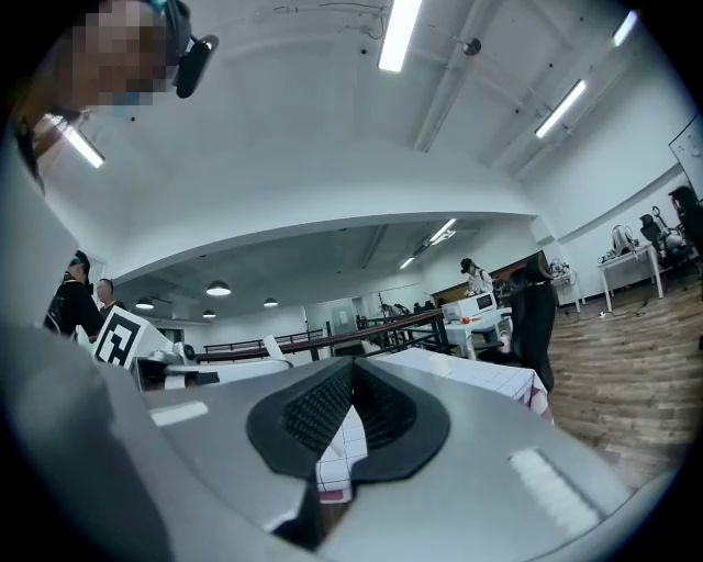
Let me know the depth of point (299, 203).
I'd say 1.69m.
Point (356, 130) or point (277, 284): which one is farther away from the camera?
My answer is point (277, 284).
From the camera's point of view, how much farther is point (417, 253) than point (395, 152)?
by 3.23m
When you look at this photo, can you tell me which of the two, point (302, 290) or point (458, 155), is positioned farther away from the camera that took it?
Point (302, 290) is further away.
